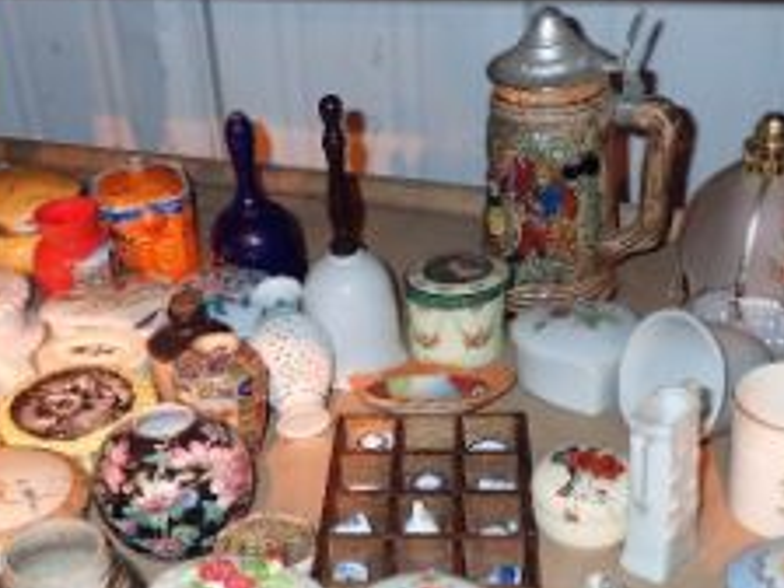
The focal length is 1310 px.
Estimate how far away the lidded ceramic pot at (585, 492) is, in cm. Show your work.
Opposite edges: (579, 444), (579, 551)
Actual size ≈ 8.1 cm
Size in pixels = 551 - 444 = 107 px
Distance from the camera = focal length * actual size / size in pixels = 1310 * 8.1 / 107 = 99.2 cm
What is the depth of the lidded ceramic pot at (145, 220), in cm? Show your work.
Opposite edges: (145, 158), (145, 280)
Actual size ≈ 12.3 cm
Size in pixels = 280 - 158 = 122 px
Distance from the camera = focal length * actual size / size in pixels = 1310 * 12.3 / 122 = 132.1 cm
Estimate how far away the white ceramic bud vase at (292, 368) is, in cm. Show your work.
Opposite edges: (270, 277), (317, 436)
Actual size ≈ 14.8 cm
Size in pixels = sqrt((317 - 270)^2 + (436 - 277)^2) = 166 px
Distance from the camera = focal length * actual size / size in pixels = 1310 * 14.8 / 166 = 116.8 cm
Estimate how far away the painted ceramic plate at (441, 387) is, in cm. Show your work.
Opposite edges: (350, 387), (512, 387)
Actual size ≈ 14.5 cm
Size in pixels = 512 - 350 = 162 px
Distance from the camera = focal length * actual size / size in pixels = 1310 * 14.5 / 162 = 117.3 cm
